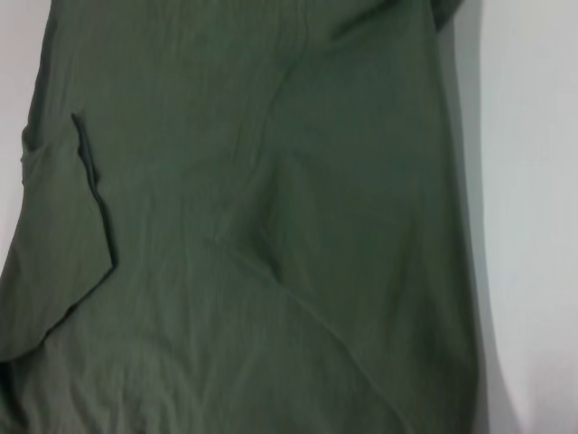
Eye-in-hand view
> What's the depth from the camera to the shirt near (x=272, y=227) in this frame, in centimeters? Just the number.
30.9
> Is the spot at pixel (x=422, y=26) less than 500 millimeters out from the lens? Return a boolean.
true
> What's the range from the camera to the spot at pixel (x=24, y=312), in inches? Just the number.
19.8
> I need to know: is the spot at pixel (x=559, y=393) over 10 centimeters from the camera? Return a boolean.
true
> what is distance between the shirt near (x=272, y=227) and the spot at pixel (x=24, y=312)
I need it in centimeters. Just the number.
31.4
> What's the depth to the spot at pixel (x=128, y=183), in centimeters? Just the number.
43.3
